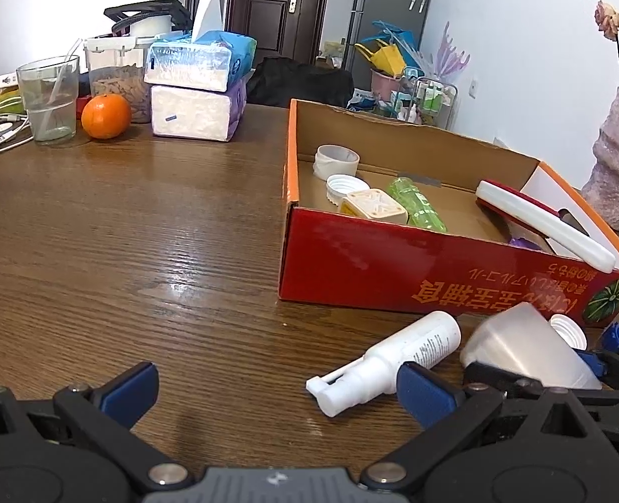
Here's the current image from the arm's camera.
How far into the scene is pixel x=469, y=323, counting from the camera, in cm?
25.2 cm
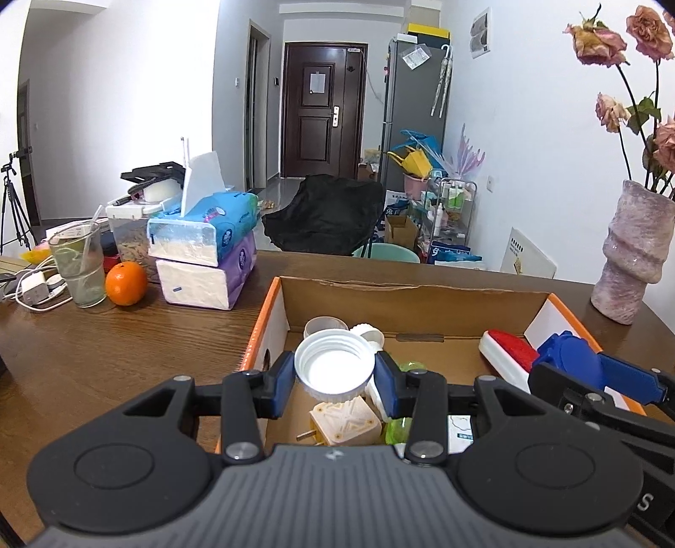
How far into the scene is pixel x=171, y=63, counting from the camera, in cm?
192.9 cm
